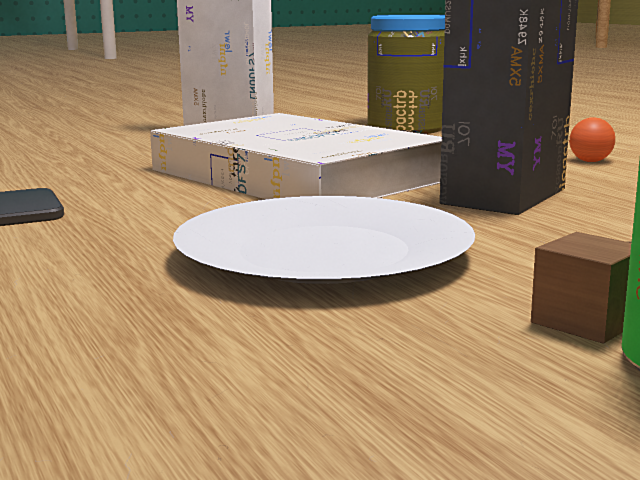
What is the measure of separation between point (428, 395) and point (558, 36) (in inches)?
14.33

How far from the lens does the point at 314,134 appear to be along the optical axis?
72.3 cm

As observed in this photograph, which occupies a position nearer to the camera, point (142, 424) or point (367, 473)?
point (367, 473)

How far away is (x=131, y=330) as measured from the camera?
0.40 meters

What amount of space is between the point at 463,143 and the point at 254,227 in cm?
16.7

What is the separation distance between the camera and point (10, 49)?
2.36 meters

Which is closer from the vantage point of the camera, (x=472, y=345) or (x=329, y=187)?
(x=472, y=345)

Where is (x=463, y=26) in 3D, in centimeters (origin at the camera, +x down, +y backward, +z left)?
(-14.6, -58.8, -9.8)

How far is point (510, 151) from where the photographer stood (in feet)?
1.94

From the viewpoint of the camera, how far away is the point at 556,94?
62.4 centimetres

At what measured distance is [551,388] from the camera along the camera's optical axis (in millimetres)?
341

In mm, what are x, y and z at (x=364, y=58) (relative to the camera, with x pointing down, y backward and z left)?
(-410, -1943, -100)

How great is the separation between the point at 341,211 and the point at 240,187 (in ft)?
0.42

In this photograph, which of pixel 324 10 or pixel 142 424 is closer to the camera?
pixel 142 424

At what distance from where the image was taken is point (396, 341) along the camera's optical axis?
0.39 metres

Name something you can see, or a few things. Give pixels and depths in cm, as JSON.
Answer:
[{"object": "block", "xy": [581, 286], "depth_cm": 38.4}, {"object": "plate", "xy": [324, 238], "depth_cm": 53.4}]

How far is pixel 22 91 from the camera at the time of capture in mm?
1369

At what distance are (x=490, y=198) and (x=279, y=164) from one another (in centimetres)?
15.4
